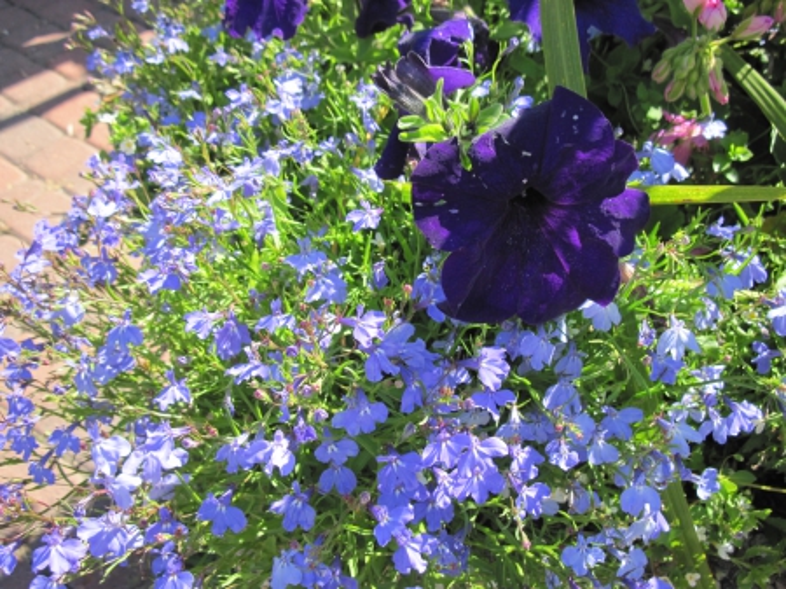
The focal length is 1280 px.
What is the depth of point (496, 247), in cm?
43.5
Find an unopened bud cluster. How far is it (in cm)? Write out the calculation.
Pixel: (692, 72)
Opposite edges: (659, 62), (725, 83)
Apparent size = sqrt((725 - 659)**2 + (83 - 62)**2) = 69 px
Actual size ~ 2.7 cm
Distance from the camera = focal length * actual size / apparent size = 1280 * 2.7 / 69 = 50.1 cm
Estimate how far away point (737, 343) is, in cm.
50.7
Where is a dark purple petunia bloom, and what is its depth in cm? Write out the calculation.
Pixel: (531, 214)
Opposite edges: (442, 287), (624, 142)
Apparent size = sqrt((624 - 442)**2 + (287 - 142)**2) = 233 px
Actual size ~ 7.8 cm
Distance from the camera = focal length * actual size / apparent size = 1280 * 7.8 / 233 = 42.8 cm
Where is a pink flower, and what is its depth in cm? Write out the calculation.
Pixel: (687, 135)
Opposite edges: (654, 140), (723, 130)
Apparent size = sqrt((723 - 654)**2 + (140 - 130)**2) = 70 px
Actual size ~ 3.0 cm
Distance from the camera = focal length * actual size / apparent size = 1280 * 3.0 / 70 = 54.9 cm
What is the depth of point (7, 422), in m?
0.495
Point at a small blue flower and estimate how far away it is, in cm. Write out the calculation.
Pixel: (58, 553)
Opposite edges: (34, 558), (86, 547)
Apparent size = sqrt((86 - 34)**2 + (558 - 547)**2) = 53 px
Actual size ~ 1.9 cm
Distance from the camera = focal length * actual size / apparent size = 1280 * 1.9 / 53 = 45.9 cm
